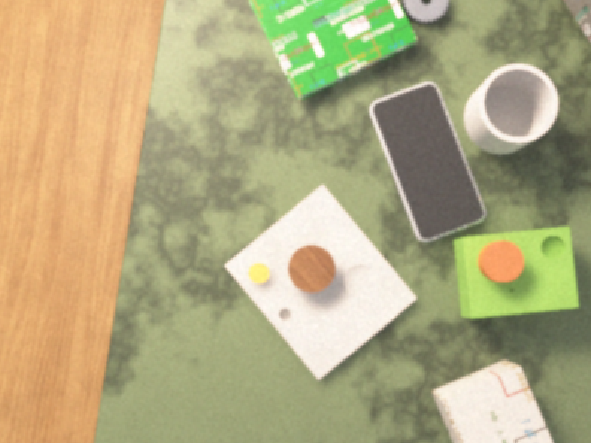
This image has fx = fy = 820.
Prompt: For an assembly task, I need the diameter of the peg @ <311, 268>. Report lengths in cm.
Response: 4.8

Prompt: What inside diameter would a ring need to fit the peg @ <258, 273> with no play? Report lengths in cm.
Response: 2.1

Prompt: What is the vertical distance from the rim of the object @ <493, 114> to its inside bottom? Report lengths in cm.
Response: 6.8

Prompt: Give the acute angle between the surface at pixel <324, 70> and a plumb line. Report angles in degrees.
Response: 90

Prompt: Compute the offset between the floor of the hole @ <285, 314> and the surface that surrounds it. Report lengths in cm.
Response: 0.8

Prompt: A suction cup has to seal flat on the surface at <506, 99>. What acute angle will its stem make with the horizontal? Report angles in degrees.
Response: 90

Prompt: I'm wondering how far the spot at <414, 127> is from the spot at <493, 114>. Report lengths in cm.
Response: 8.4

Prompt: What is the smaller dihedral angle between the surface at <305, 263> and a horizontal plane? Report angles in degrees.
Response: 0

